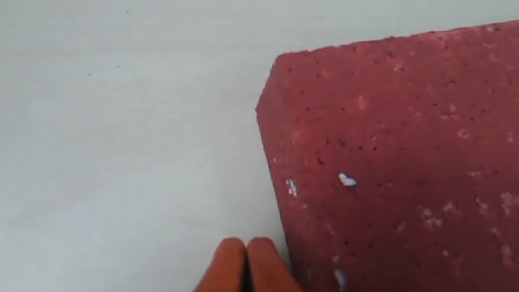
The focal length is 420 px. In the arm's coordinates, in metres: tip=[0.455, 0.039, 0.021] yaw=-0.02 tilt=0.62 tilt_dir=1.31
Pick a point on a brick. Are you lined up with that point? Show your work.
Brick: at (398, 212)
Going straight down, the gripper lands at: (230, 270)
Gap right in the picture ≈ 0.036 m
Gap up in the picture ≈ 0.016 m
Picture right, in the arm's axes = (cos(yaw), sin(yaw)) = (cos(-0.02), sin(-0.02)) = (1.000, -0.020)
Picture up, in the arm's axes = (-sin(yaw), cos(yaw)) = (0.020, 1.000)
Move = gap right × picture right + gap up × picture up = 0.036 × (1.000, -0.020) + 0.016 × (0.020, 1.000) = (0.036, 0.015) m
New position = tip + move = (0.455, 0.039) + (0.036, 0.015) = (0.491, 0.054) m
Length of the move = √(0.036² + 0.015²) = 0.039 m
Lined up (within 0.02 m)? 0.039 ≥ 0.02, so no
